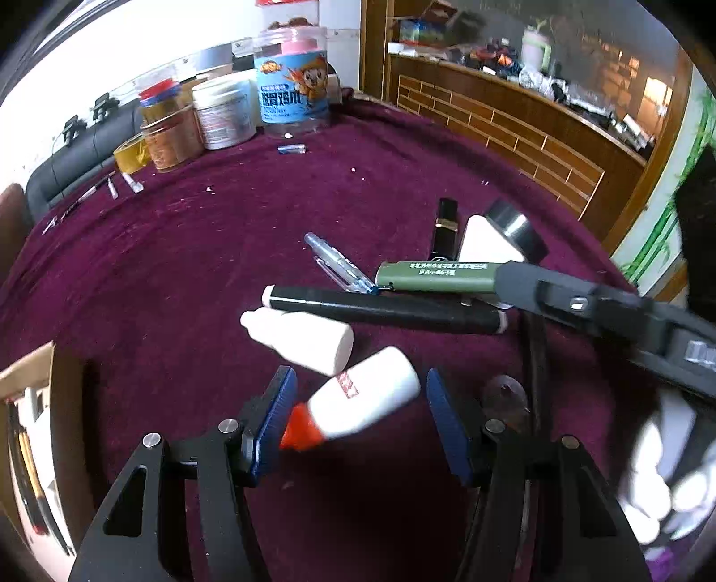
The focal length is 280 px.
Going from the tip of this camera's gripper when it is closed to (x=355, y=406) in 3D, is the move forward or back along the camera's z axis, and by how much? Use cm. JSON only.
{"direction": "back", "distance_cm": 2.4}

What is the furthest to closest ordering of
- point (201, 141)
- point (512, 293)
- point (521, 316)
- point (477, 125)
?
point (477, 125) > point (201, 141) > point (521, 316) > point (512, 293)

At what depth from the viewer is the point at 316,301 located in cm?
15.1

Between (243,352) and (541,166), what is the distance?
2.980 feet

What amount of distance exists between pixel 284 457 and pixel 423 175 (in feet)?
0.908

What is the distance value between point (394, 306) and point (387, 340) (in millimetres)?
20

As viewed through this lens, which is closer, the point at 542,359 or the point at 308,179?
the point at 542,359

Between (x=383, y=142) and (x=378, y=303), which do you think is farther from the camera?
(x=383, y=142)

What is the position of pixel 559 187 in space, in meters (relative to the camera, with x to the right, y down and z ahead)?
(0.609, -0.351, 0.620)

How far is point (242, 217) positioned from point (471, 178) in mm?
243

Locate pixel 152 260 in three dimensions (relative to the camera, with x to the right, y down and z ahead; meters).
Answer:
(-0.180, -0.037, 0.188)

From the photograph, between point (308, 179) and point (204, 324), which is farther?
point (308, 179)

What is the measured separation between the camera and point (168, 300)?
166mm

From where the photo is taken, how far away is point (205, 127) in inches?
10.98

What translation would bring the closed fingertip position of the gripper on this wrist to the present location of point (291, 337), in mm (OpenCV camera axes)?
(-33, -17, 2)

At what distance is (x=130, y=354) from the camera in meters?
0.139

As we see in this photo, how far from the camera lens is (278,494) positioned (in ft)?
0.343

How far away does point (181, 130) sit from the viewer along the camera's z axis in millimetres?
255

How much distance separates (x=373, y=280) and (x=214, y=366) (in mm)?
114

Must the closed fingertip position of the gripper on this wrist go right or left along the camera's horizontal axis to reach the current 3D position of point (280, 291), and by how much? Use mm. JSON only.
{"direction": "left", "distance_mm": 45}

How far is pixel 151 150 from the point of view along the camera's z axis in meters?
0.256

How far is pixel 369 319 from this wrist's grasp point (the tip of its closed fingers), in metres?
0.035

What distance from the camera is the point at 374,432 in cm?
12.6

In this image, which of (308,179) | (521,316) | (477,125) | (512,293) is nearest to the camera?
(512,293)

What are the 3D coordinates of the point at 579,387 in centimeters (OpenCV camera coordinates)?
(14.8, 5.7, 13.5)

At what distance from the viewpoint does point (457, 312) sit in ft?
0.491
